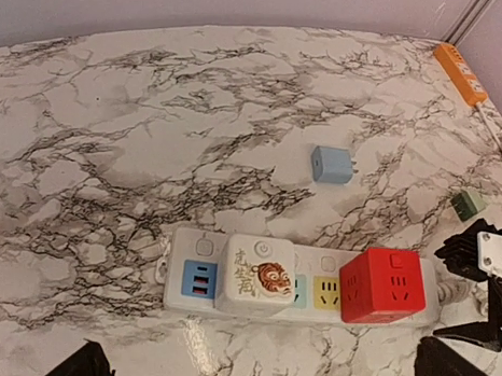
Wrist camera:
Prompt: Which side of the photo is the red socket block @ (382,287) not on, left or right?
Response: Left

Prompt: On which side of the red socket block @ (382,287), right or left as the camera sees it, should a brace go so it doesn't tip when the gripper pulls it sideways?
Response: Left

